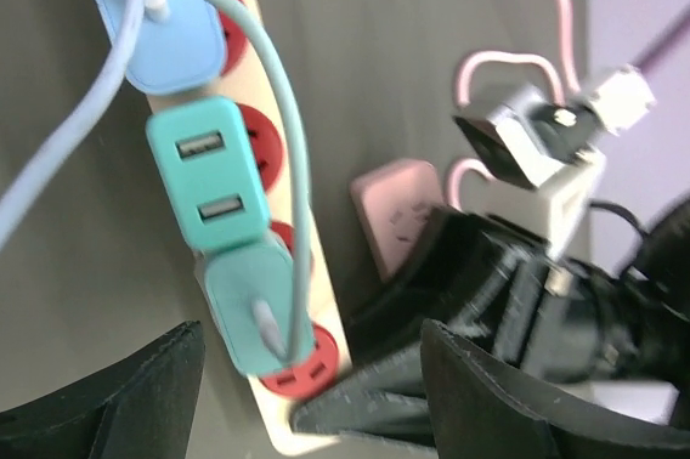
### Is the pale blue plug near <174, 40> left or right of the robot hand?
Left

### How close are the fingertips to the strip near <299, 435>, distance-wise? No need to be exact.
Approximately 9 cm

### For this frame, decide whether the end effector is aligned with the teal plug near <250, 305> to within 4 cm. Write 1 for yes and 0 for no.
1

### lateral delta fingertips to the teal USB adapter near <210, 180>
No need to be exact.
Left 3 cm

### Advance the TCP 4 cm along its approach direction: would it remain short of the teal USB adapter near <210, 180>? Write 1 for yes and 0 for no.
0

